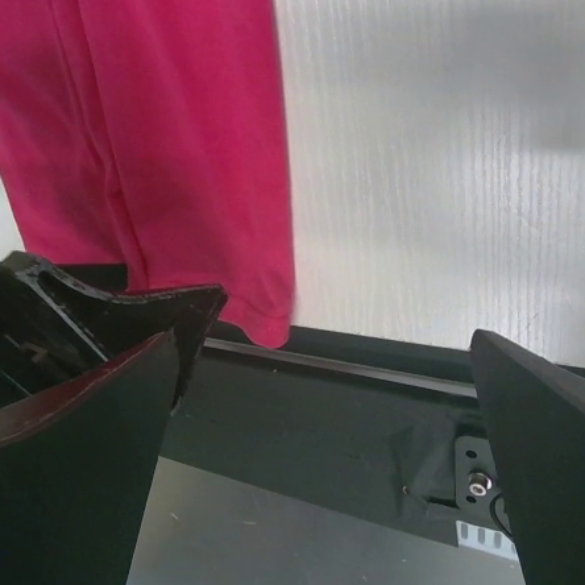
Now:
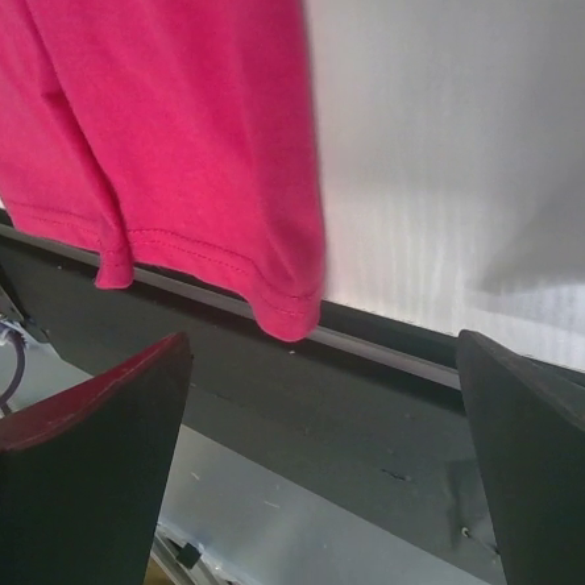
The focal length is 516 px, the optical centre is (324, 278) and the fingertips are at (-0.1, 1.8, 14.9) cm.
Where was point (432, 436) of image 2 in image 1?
[378, 416]
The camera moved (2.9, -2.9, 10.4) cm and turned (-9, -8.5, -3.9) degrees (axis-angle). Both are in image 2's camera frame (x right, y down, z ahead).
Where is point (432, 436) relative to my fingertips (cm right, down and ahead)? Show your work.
Match in image 1: (378, 416)
Lens distortion: small
With the camera's turn undone = (378, 416) rotated by (9, 8.5, 3.9) degrees = (448, 340)
Shift in y = 340 − 436 = -96 px
Pixels from centre = 340 − 278 = 62 px
Depth = (focal length × move down − pixels from centre × move ahead) / shift = (516 × (-2.9) − 62 × 10.4) / (-96) = (-1496.4 − 644.8) / (-96) = -2141.2 / (-96) = 22.3 cm
Right of the camera = (x − centre x) × depth / focal length = (432 − 324) × 22.3 / 516 = 4.7 cm
Down from the camera = (y − centre y) × depth / focal length = (436 − 278) × 22.3 / 516 = 6.8 cm
Offset = (right, down, depth) − fingertips = (4.7, 6.8, 22.3) − (-0.1, 1.8, 14.9) = (4.8, 5.0, 7.4) cm
Would the fingertips close on that exact spot? no
